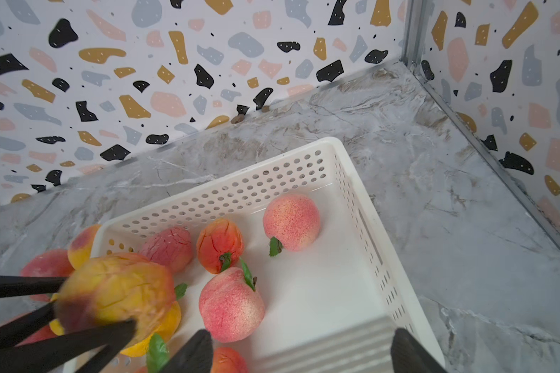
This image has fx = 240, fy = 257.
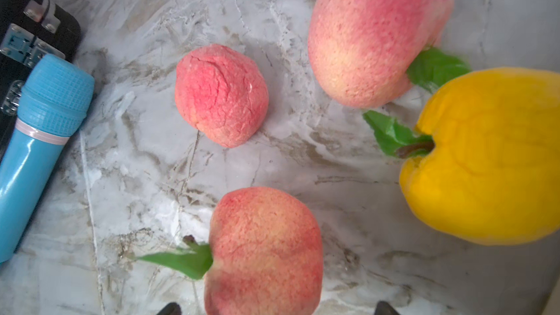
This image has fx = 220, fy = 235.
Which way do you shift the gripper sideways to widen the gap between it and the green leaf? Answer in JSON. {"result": "left"}
